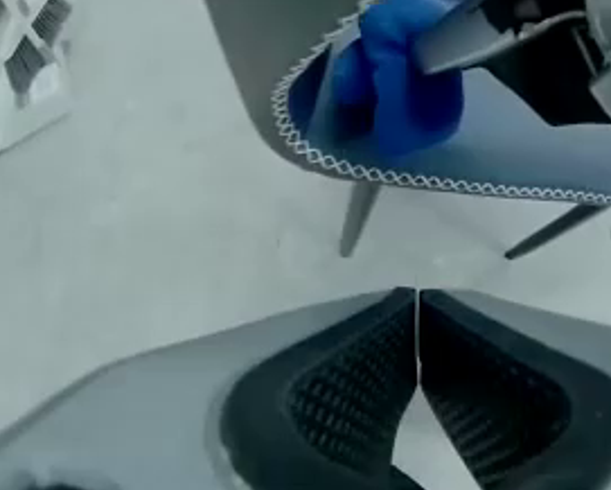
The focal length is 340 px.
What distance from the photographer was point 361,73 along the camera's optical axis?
19.3cm

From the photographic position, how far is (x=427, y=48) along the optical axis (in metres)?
0.159

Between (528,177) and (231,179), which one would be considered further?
(231,179)

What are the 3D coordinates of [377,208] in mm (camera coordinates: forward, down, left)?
(658, -67, -137)

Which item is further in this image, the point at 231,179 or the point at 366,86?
the point at 231,179

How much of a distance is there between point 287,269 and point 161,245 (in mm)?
239

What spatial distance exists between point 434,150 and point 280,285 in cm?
45.1

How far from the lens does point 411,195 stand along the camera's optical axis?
2.162ft

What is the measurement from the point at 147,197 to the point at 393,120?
2.010ft

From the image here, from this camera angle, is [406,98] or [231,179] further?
[231,179]

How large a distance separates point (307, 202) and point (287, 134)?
452mm

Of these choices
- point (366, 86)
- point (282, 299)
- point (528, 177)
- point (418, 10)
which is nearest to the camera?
point (418, 10)

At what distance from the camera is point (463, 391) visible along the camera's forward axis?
0.094m

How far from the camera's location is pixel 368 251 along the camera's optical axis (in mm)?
645

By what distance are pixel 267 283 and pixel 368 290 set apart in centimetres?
18.0

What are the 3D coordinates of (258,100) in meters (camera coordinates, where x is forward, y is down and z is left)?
(0.192, -0.082, 0.031)

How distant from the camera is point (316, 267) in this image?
646mm

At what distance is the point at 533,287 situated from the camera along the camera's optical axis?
1.998 ft

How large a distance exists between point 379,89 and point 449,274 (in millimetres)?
518

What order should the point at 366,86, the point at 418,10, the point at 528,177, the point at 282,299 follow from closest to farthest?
the point at 418,10
the point at 366,86
the point at 528,177
the point at 282,299

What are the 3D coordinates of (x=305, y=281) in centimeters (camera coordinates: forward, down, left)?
(64.3, 6.4, 0.1)

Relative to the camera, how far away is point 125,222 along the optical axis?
26.78 inches

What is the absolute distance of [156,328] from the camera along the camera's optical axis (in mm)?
648
